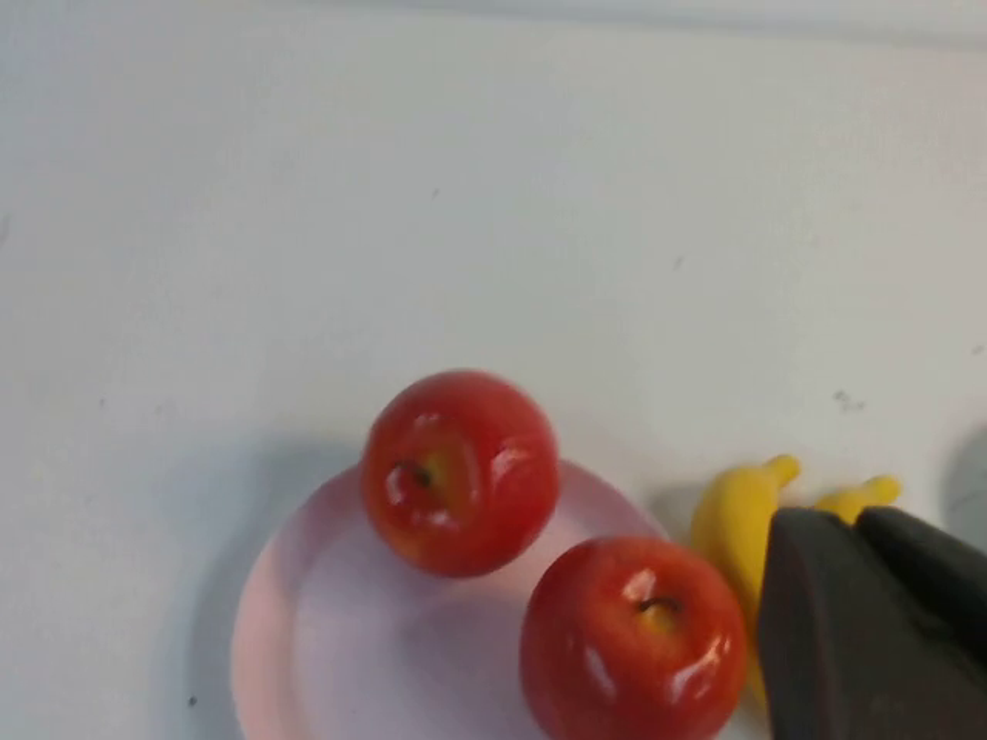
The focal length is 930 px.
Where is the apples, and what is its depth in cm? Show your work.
Pixel: (458, 470)
Edge pixels: (389, 544), (532, 401)
Span in pixels = √((532 - 389)² + (544 - 401)²) = 202 px
True span ≈ 7.4 cm
Depth = focal length × true span / span in pixels = 930 × 7.4 / 202 = 34.1 cm
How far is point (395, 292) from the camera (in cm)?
50.8
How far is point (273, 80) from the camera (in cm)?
63.0
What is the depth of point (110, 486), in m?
0.408
